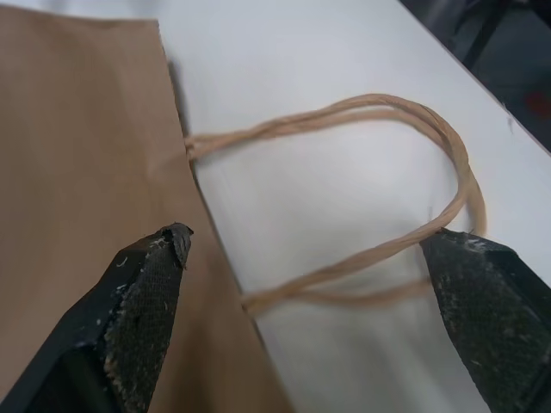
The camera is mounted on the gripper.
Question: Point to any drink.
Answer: I can't spot any drink.

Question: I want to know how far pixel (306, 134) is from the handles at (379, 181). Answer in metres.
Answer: 0.034 m

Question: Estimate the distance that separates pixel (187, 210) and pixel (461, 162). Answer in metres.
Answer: 0.098 m

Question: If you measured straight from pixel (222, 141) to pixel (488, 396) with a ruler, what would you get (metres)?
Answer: 0.118 m

